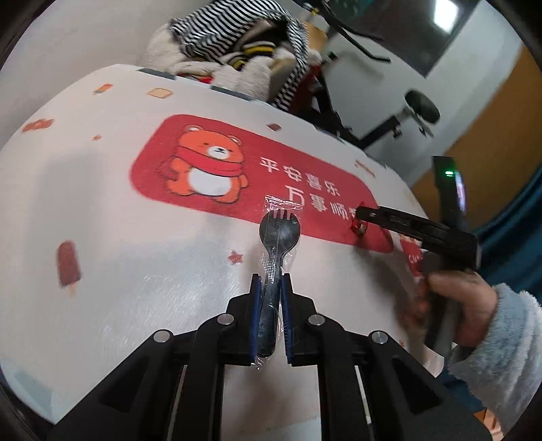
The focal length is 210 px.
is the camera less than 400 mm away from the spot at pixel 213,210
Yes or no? Yes.
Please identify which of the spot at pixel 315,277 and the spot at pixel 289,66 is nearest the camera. spot at pixel 315,277
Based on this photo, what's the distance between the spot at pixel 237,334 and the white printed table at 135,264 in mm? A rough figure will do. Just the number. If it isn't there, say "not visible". 103
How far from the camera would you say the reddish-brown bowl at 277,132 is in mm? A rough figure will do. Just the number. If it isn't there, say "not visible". not visible
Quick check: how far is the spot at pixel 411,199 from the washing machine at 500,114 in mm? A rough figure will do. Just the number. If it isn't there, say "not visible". not visible
